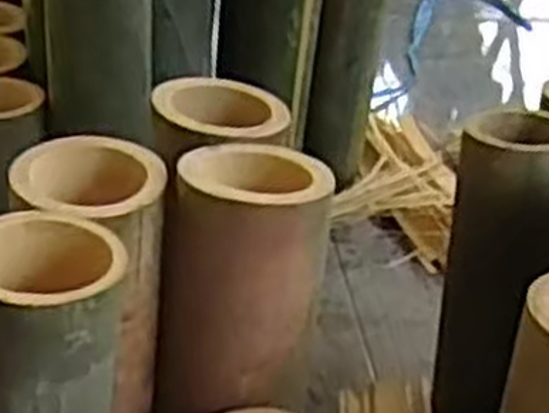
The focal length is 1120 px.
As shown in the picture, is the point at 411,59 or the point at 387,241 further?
the point at 411,59

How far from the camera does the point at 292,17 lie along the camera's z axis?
103.6 centimetres

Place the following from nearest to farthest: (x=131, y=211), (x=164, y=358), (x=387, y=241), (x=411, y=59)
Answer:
(x=131, y=211) → (x=164, y=358) → (x=387, y=241) → (x=411, y=59)

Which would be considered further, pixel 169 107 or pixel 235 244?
pixel 169 107

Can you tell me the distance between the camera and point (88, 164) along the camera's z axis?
68.5 centimetres

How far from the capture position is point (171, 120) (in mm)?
715

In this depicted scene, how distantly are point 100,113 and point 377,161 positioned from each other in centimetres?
33.8

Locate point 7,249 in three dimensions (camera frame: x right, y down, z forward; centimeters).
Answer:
(-13.6, 2.2, 58.5)

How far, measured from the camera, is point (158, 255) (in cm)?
68.0

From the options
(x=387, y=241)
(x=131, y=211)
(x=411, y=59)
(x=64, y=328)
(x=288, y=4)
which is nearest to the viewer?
(x=64, y=328)

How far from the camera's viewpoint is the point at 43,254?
0.585 metres

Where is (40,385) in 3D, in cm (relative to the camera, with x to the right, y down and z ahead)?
(-11.8, 9.0, 58.0)

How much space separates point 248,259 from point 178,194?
59 mm

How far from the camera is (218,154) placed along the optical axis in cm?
68.6

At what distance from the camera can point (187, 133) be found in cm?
70.8

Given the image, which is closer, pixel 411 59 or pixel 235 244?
pixel 235 244

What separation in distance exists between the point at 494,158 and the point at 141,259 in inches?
9.81

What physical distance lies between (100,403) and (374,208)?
59.7cm

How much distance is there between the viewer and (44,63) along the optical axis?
3.384 ft

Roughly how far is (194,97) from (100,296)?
0.214 meters

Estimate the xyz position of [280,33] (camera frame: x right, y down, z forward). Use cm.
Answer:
(0.6, -16.2, 104.4)

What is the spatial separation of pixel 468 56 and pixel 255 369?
49.06 inches

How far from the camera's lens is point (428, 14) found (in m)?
1.742
